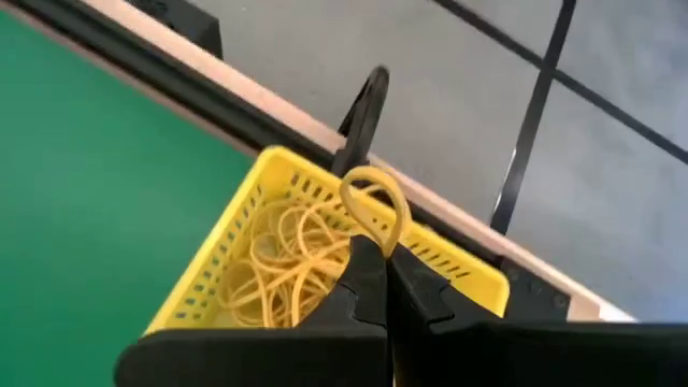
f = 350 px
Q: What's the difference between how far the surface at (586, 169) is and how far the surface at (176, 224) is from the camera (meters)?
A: 1.20 m
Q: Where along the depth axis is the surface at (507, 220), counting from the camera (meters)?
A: 1.24 m
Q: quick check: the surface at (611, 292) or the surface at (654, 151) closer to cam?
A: the surface at (611, 292)
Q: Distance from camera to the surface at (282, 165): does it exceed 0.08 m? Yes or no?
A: yes
